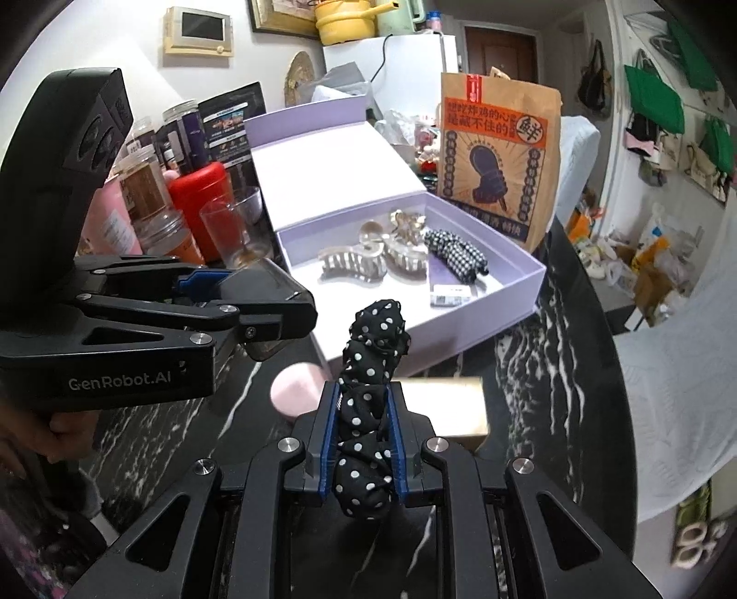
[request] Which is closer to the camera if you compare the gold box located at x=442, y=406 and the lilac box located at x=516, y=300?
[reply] the gold box
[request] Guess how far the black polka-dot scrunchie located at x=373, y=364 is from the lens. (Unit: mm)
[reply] 115 mm
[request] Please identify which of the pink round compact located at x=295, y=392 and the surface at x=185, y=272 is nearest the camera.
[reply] the surface at x=185, y=272
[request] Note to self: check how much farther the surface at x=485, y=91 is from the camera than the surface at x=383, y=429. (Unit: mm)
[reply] 132 mm
